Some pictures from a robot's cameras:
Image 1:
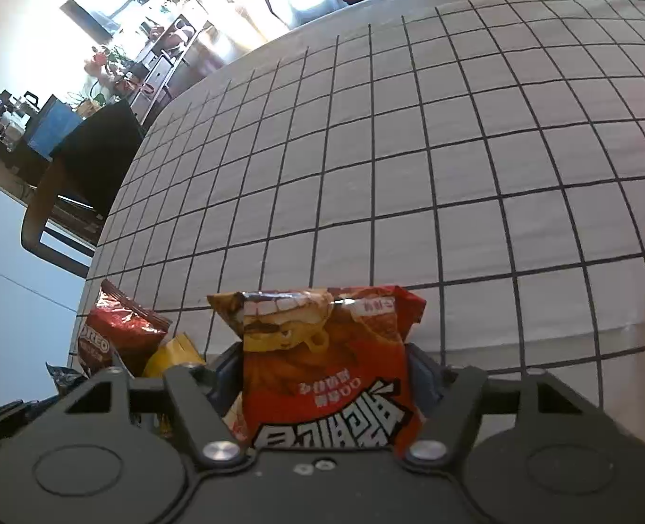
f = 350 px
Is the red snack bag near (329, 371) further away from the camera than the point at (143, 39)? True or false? False.
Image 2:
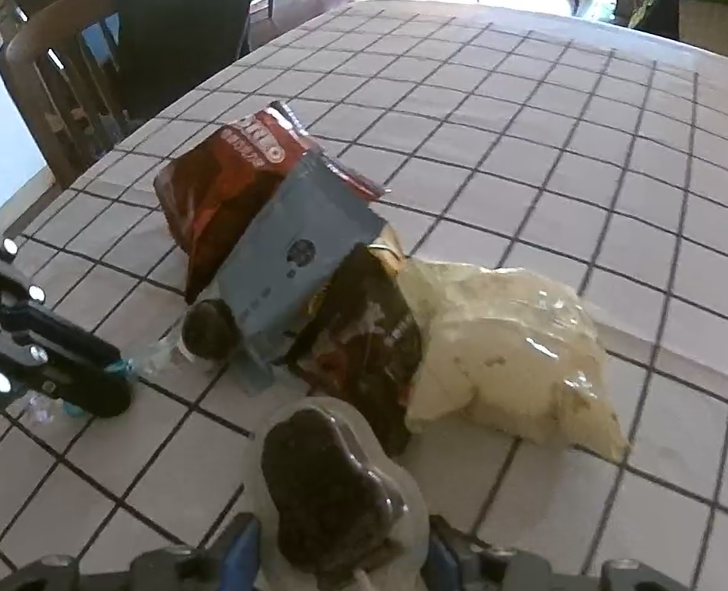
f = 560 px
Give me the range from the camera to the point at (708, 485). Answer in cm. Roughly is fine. It's roughly 17 cm from the lens.
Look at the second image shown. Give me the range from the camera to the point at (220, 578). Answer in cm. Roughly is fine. Roughly 9 cm.
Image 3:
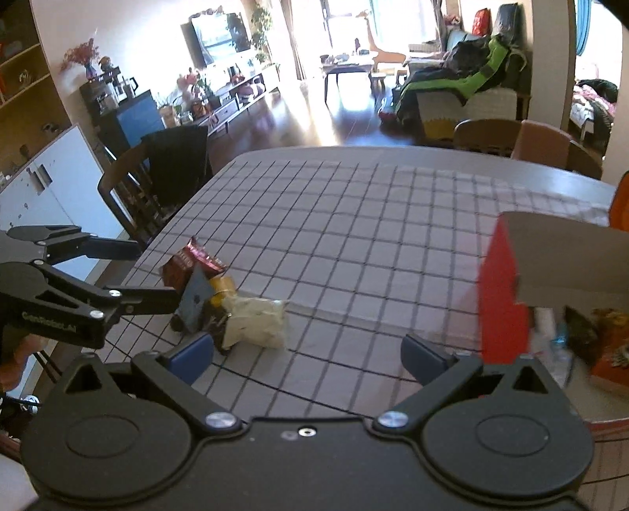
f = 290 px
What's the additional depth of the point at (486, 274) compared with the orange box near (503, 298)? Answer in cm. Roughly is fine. 6 cm farther.
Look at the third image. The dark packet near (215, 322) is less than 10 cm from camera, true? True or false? False.
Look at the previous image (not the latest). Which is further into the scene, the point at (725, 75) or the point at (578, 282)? I think the point at (725, 75).
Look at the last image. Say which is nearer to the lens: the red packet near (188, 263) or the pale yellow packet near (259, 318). Should be the pale yellow packet.
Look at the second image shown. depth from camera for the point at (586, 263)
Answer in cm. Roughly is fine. The point at (586, 263) sits about 25 cm away.
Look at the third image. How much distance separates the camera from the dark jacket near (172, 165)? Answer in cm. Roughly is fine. That's 110 cm.
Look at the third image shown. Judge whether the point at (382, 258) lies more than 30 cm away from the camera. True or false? True.
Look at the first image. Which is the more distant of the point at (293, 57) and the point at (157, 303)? That's the point at (293, 57).
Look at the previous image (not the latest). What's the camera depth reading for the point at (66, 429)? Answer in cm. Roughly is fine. 21 cm or so.
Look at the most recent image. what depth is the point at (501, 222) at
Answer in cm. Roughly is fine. It's roughly 24 cm from the lens.
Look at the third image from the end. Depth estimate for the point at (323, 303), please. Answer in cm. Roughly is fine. Somewhere near 12 cm.
